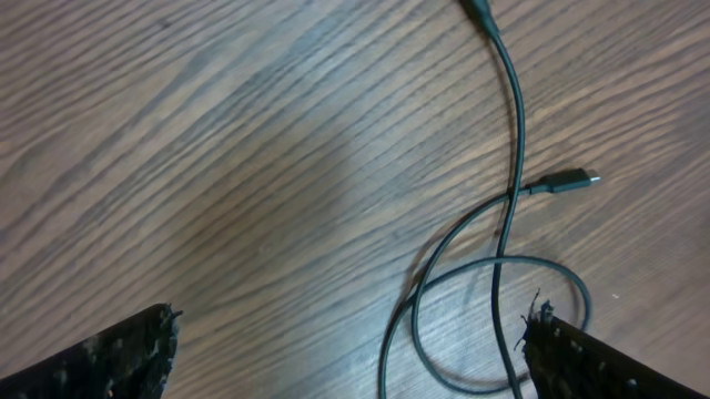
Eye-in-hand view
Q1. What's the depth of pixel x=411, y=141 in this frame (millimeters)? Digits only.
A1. 208

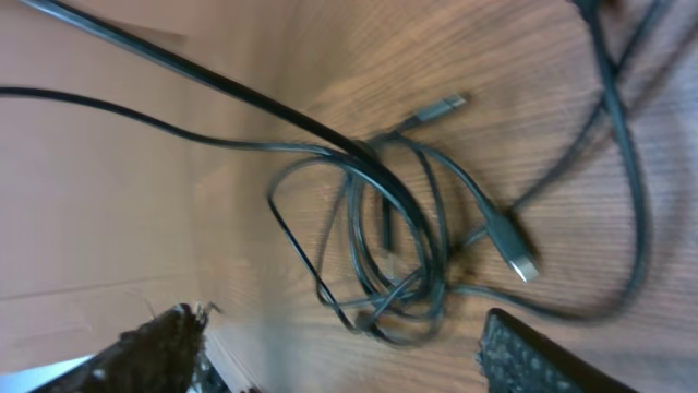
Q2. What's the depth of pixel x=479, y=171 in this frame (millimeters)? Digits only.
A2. 181

